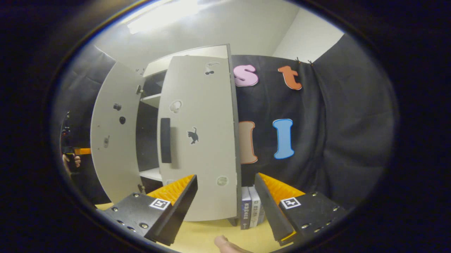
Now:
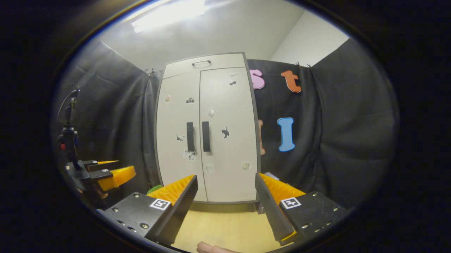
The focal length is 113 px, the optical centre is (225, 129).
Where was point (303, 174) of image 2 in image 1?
[303, 183]
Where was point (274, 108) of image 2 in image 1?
[269, 108]
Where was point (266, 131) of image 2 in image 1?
[259, 134]
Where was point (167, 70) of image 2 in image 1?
[148, 67]
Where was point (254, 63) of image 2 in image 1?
[247, 58]
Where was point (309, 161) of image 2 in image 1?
[311, 170]
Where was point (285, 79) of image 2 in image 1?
[283, 75]
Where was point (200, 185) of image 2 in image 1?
hidden
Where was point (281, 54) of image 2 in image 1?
[281, 51]
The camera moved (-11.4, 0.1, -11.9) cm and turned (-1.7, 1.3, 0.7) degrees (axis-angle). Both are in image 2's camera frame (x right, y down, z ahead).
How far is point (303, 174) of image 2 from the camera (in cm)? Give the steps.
In image 1: (303, 183)
Lens distortion: too large to triangulate
Estimated depth ≈ 80.5 cm
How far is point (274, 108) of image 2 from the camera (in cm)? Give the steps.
In image 1: (269, 108)
Lens distortion: too large to triangulate
Estimated depth ≈ 84.1 cm
